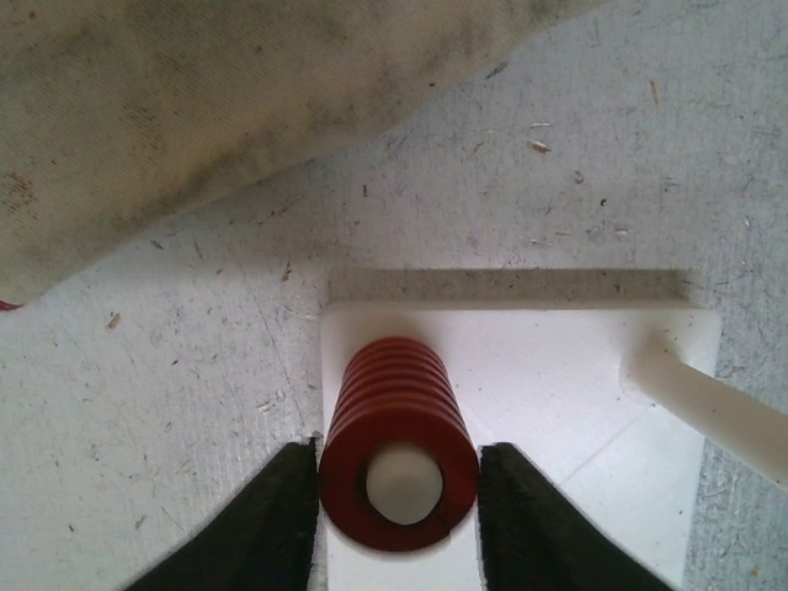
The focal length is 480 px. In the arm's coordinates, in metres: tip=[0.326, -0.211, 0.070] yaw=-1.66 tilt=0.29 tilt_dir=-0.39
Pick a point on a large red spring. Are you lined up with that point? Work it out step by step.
Large red spring: at (395, 403)
Spot straight below the gripper: (405, 470)
Gap right in the picture ≈ -0.002 m
Gap up in the picture ≈ 0.016 m
Picture right, in the arm's axes = (cos(yaw), sin(yaw)) = (cos(-1.66), sin(-1.66)) = (-0.089, -0.996)
Picture up, in the arm's axes = (-sin(yaw), cos(yaw)) = (0.996, -0.089)
Move = gap right · picture right + gap up · picture up = -0.002 · (-0.089, -0.996) + 0.016 · (0.996, -0.089) = (0.016, 0.001) m
New position = tip + move = (0.326, -0.211) + (0.016, 0.001) = (0.342, -0.210) m
Length of the move = √(0.016² + 0.001²) = 0.016 m
Lined up (within 0.02 m)? 0.016 < 0.02, so yes
